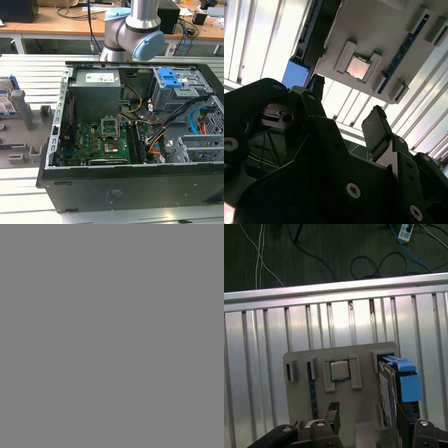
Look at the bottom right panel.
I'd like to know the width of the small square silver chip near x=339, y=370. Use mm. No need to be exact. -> 31 mm
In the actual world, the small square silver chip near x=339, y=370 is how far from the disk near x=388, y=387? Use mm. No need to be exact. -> 121 mm
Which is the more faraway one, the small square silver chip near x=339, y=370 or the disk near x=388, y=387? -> The small square silver chip
